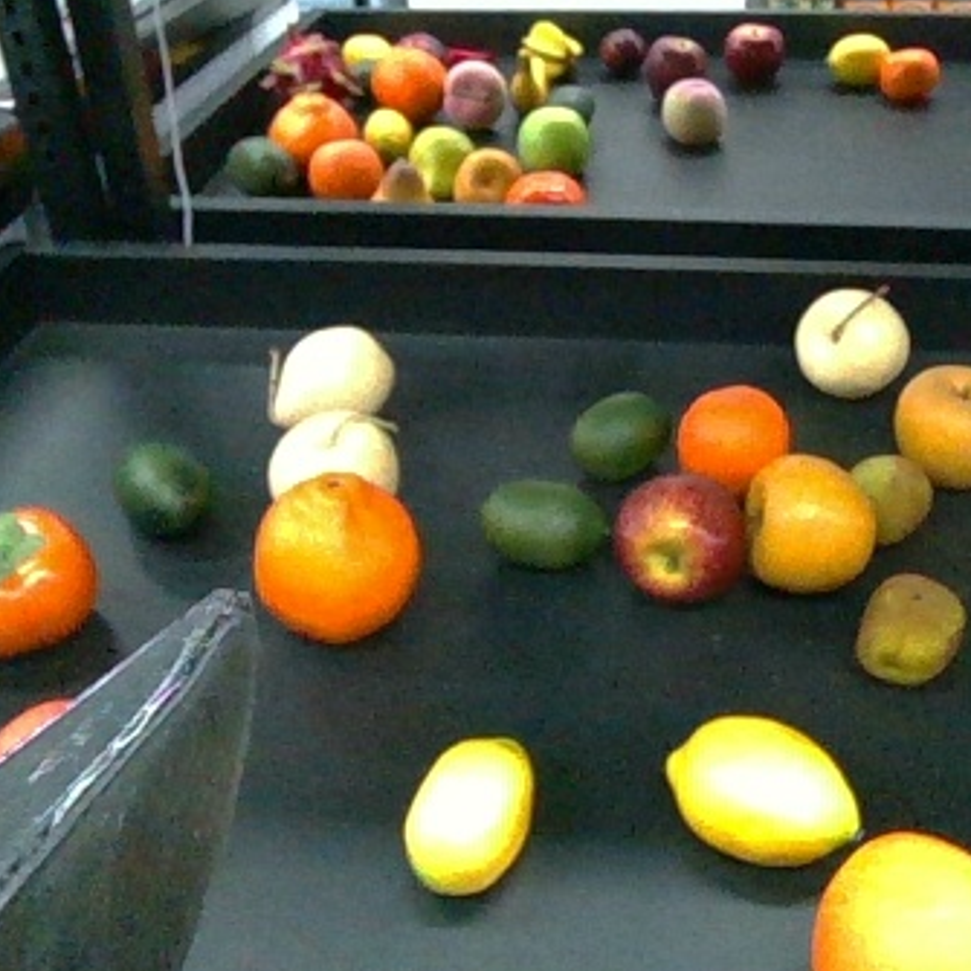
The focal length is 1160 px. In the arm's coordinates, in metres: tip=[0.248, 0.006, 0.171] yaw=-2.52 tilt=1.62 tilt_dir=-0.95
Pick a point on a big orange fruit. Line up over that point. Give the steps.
Big orange fruit: at (937, 946)
Where the gripper would land: below the image
Gap right in the image ≈ 0.105 m
Gap up in the image ≈ 0.217 m
Image right, in the arm's axes = (cos(yaw), sin(yaw)) = (cos(-2.52), sin(-2.52)) = (-0.813, -0.582)
Image up, in the arm's axes = (-sin(yaw), cos(yaw)) = (0.582, -0.813)
Move = gap right × image right + gap up × image up = 0.105 × (-0.813, -0.582) + 0.217 × (0.582, -0.813) = (0.041, -0.238) m
Goal = tip + move = (0.248, 0.006) + (0.041, -0.238) = (0.289, -0.232) m
Distance to move = √(0.041² + (-0.238)²) = 0.242 m
Lined up already (within 0.02 m)? 0.242 ≥ 0.02, so no
